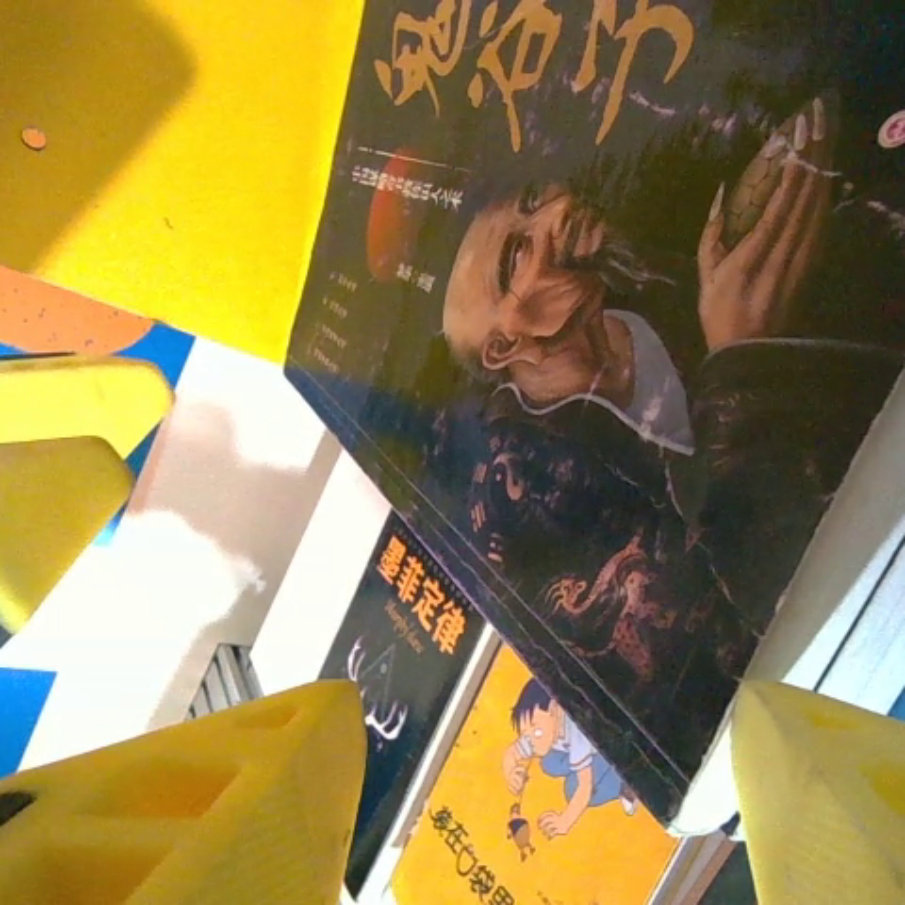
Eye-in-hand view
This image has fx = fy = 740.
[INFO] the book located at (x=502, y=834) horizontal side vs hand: Left.
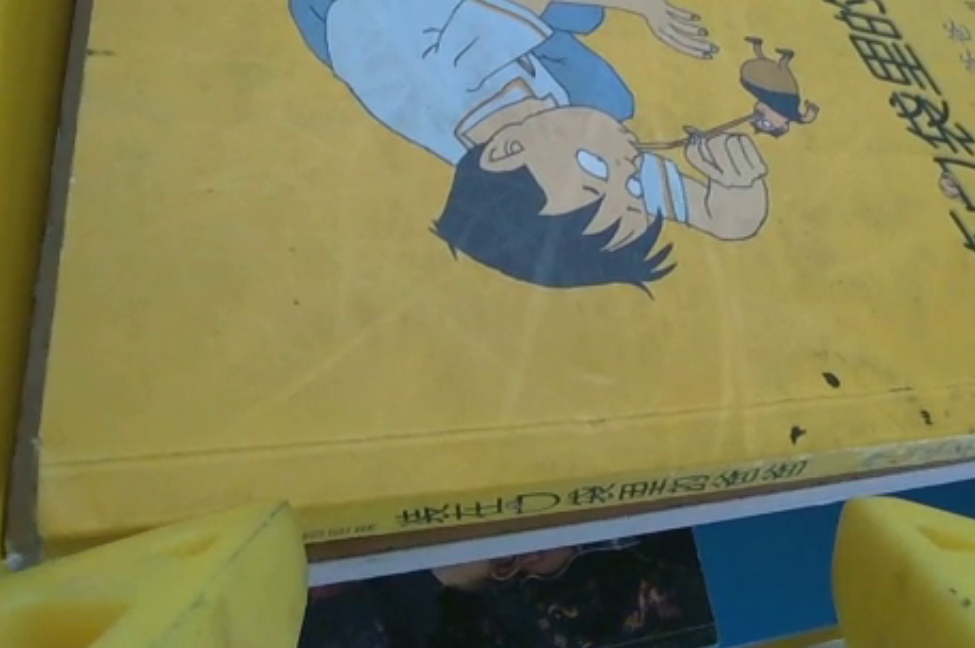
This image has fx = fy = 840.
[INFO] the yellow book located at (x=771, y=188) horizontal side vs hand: Right.
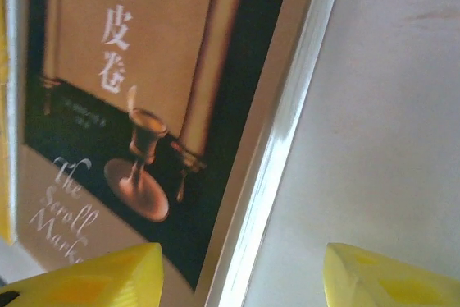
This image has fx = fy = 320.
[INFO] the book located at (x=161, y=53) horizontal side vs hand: Left.
